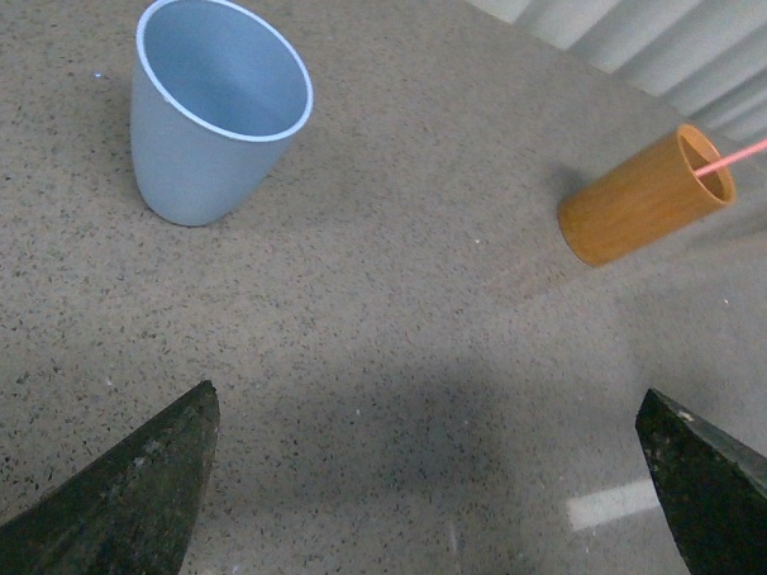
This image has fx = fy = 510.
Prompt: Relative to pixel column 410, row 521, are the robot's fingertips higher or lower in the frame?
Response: higher

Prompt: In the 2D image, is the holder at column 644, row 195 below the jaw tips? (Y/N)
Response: N

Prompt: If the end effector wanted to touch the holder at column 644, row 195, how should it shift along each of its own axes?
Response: right: 21.7 centimeters, down: 6.0 centimeters and forward: 34.2 centimeters

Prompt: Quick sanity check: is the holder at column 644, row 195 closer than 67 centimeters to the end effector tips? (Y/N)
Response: Y

